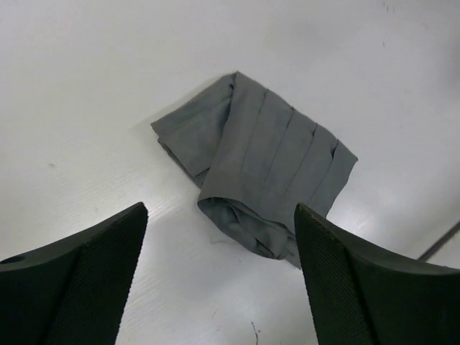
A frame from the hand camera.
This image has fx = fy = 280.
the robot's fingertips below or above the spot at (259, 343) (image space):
above
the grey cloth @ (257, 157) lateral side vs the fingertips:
right
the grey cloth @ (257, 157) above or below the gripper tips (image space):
above
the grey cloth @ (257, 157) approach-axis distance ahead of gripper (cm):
17.1
